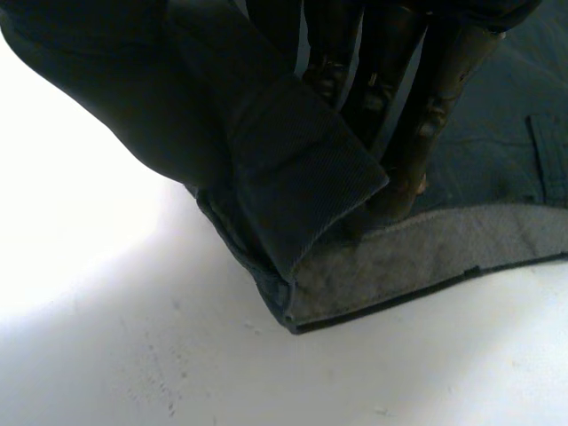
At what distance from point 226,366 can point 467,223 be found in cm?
13.5

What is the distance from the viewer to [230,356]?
5.45 inches

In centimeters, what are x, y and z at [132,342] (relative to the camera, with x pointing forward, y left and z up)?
(13.4, 5.7, -5.1)

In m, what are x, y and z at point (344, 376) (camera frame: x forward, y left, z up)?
(0.144, -0.026, -0.069)

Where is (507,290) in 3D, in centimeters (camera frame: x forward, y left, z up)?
(17.5, -11.4, -4.1)

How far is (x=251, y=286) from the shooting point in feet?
0.486

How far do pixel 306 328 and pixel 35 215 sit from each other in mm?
124

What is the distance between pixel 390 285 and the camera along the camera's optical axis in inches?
6.41

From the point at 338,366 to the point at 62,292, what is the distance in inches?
4.53

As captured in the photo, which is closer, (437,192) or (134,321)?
(134,321)

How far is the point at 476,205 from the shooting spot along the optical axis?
0.181 meters

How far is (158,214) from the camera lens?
0.152m

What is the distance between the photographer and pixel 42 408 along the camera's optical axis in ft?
0.399

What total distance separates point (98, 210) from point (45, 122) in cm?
5.1

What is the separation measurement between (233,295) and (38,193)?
95 millimetres

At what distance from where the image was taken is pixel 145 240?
14.8cm

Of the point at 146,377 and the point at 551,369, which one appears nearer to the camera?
the point at 146,377

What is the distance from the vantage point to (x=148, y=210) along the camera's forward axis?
152 mm

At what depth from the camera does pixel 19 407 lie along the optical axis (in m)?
0.121

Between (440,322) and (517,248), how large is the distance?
6.5 centimetres

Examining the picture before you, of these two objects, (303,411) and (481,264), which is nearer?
(303,411)
